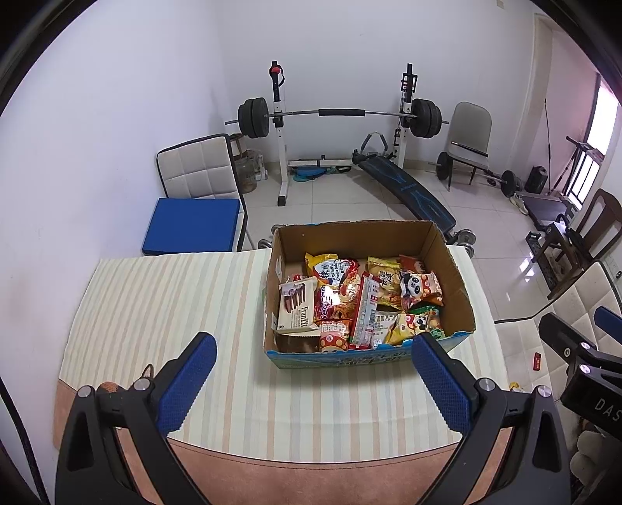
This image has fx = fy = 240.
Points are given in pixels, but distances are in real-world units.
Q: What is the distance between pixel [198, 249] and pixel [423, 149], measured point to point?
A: Around 80 in.
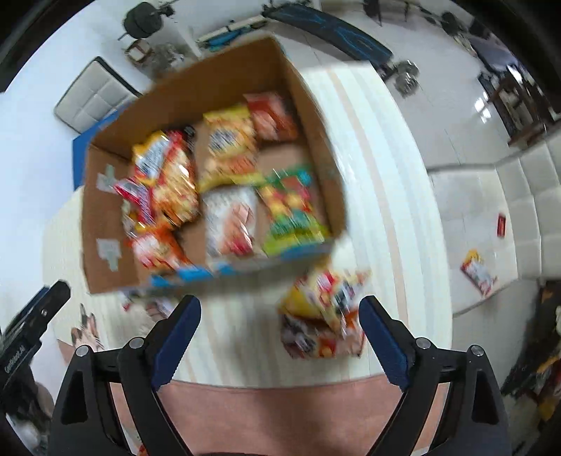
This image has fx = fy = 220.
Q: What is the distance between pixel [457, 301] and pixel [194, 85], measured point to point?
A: Around 28 in.
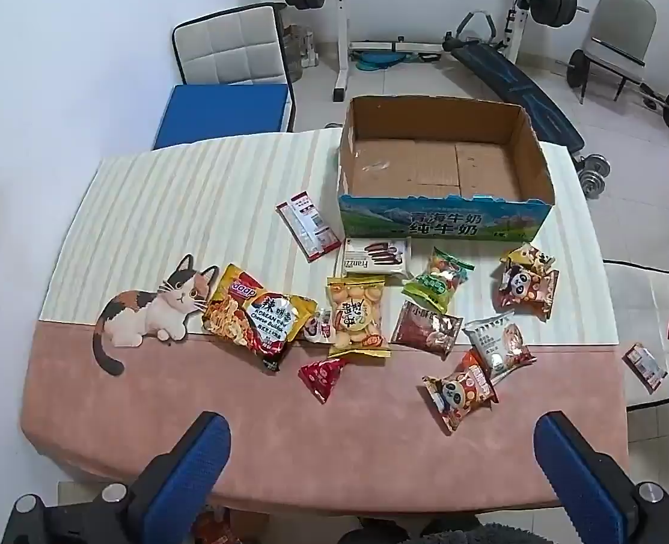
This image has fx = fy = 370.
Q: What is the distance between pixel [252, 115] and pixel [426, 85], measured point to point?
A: Around 46 in.
